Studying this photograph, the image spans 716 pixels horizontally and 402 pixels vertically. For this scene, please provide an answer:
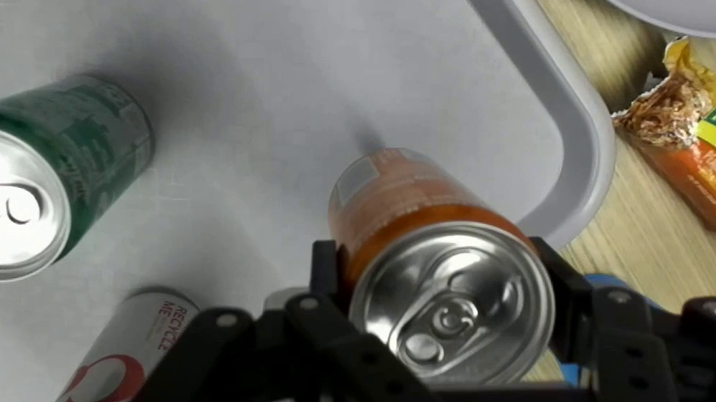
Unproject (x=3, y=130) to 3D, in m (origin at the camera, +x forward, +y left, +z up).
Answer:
(0.153, 0.107, 0.021)

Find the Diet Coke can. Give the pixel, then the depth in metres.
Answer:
[120, 376], 0.219 metres

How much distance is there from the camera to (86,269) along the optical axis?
28.1 cm

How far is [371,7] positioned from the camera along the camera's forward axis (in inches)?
9.76

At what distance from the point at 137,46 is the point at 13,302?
0.163m

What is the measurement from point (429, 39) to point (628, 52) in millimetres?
102

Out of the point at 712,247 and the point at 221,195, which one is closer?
the point at 221,195

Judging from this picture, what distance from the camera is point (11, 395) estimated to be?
30.6cm

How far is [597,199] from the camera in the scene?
27.5cm

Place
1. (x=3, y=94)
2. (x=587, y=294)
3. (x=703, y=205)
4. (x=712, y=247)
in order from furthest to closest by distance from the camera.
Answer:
(x=712, y=247), (x=703, y=205), (x=3, y=94), (x=587, y=294)

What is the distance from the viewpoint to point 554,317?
0.462 ft

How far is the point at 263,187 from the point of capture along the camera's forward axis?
0.899ft

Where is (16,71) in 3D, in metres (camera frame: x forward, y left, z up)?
(0.243, 0.162, 0.062)

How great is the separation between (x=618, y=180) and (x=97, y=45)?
10.89 inches

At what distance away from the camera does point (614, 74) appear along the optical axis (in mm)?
273

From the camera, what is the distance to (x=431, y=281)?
0.140m

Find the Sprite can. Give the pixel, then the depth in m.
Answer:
(105, 139), 0.197 m

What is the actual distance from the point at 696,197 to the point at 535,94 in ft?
0.337

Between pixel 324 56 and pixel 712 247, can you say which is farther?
pixel 712 247
